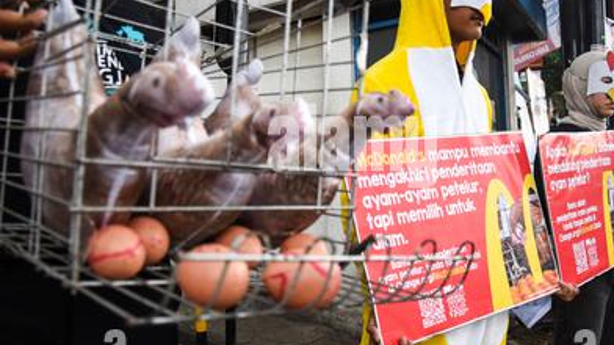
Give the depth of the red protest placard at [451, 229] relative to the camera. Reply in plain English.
I'd estimate 1.33 m.
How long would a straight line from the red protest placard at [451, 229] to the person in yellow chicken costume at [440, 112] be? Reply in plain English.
Roughly 0.28 m in a straight line.
